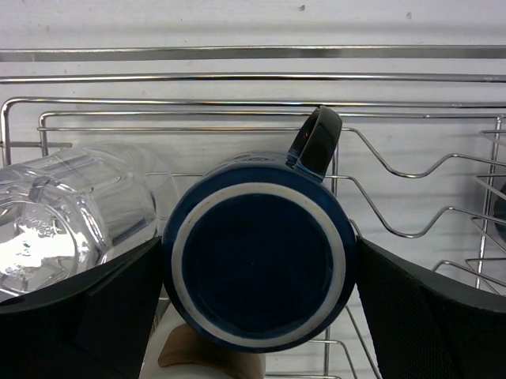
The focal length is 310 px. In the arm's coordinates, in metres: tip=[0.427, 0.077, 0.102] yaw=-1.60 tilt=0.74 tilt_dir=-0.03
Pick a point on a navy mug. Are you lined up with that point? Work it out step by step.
Navy mug: at (258, 241)
Spot straight below the gripper: (256, 231)
Error right in the image ≈ 0.001 m
Error up in the image ≈ 0.004 m
Image right, in the arm's axes = (cos(yaw), sin(yaw)) = (cos(-1.60), sin(-1.60)) = (-0.029, -1.000)
Image up, in the arm's axes = (-sin(yaw), cos(yaw)) = (1.000, -0.029)
Move = error right × image right + error up × image up = 0.001 × (-0.029, -1.000) + 0.004 × (1.000, -0.029) = (0.004, -0.001) m
Target = tip + move = (0.427, 0.077) + (0.004, -0.001) = (0.431, 0.076) m
Length of the move = √(0.004² + (-0.001)²) = 0.004 m
Lined up (within 0.02 m)? 0.004 < 0.02, so yes
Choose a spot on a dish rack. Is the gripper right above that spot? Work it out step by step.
Dish rack: at (396, 110)
Spot straight below the gripper: (256, 231)
Error right in the image ≈ 0.101 m
Error up in the image ≈ 0.068 m
Image right, in the arm's axes = (cos(yaw), sin(yaw)) = (cos(-1.60), sin(-1.60)) = (-0.029, -1.000)
Image up, in the arm's axes = (-sin(yaw), cos(yaw)) = (1.000, -0.029)
Move = error right × image right + error up × image up = 0.101 × (-0.029, -1.000) + 0.068 × (1.000, -0.029) = (0.065, -0.103) m
Target = tip + move = (0.427, 0.077) + (0.065, -0.103) = (0.492, -0.026) m
Length of the move = √(0.065² + (-0.103)²) = 0.122 m
Lined up (within 0.02 m)? 0.122 ≥ 0.02, so no
